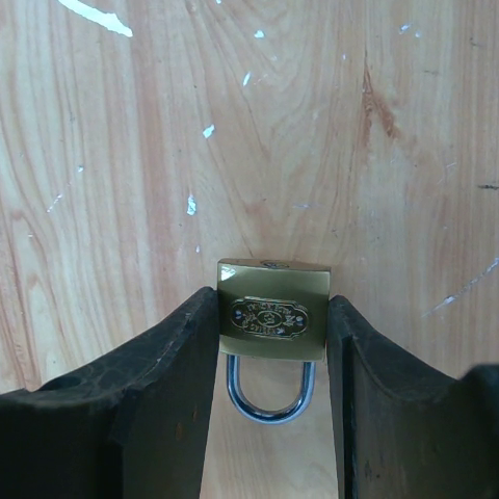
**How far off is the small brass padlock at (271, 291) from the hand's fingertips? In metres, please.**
I'd put it at 0.007 m.

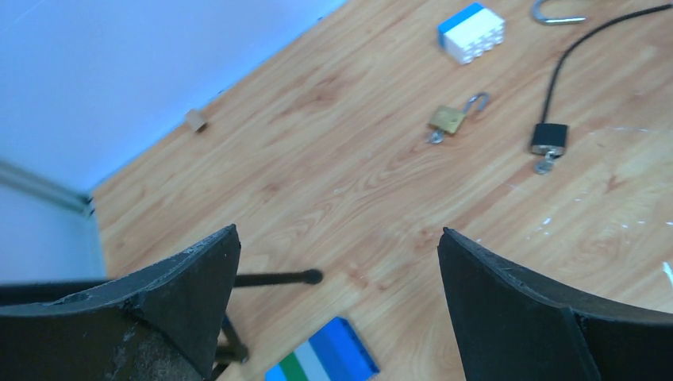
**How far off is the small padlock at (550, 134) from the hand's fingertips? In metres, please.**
I'd put it at 0.326 m.

